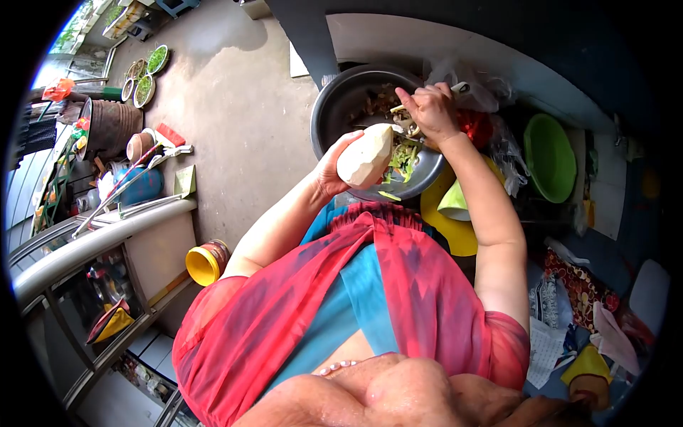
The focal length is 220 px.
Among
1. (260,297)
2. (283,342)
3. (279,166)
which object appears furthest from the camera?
(279,166)

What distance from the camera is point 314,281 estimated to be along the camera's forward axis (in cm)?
23.1

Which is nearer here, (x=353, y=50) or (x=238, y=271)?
(x=238, y=271)

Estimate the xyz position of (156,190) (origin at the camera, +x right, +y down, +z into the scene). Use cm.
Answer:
(-176.7, -26.2, 149.8)

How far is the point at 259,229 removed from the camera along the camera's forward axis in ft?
1.19

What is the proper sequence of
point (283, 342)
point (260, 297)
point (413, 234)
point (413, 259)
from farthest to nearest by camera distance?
point (413, 234) → point (413, 259) → point (260, 297) → point (283, 342)

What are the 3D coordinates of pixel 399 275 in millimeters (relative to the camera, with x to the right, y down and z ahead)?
(64, 64, 237)

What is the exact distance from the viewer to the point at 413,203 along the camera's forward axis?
2.195 ft

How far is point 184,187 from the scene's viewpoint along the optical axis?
1495 mm

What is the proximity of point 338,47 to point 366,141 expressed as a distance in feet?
1.50

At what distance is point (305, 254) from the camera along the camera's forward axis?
0.887 ft

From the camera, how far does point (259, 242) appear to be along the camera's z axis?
1.156 ft

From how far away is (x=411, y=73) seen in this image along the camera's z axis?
19.66 inches

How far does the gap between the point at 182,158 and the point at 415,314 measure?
2061mm

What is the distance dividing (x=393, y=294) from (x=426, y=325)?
0.05 meters

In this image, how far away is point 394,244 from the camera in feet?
0.91

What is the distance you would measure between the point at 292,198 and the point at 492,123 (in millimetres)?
686

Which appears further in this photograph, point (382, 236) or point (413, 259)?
point (382, 236)

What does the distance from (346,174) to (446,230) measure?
47.3 cm

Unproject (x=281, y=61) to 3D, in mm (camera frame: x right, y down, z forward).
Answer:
(-456, -1146, 1259)

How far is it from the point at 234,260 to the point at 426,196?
568mm

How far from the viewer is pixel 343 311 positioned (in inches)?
8.41

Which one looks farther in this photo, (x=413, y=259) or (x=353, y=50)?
(x=353, y=50)
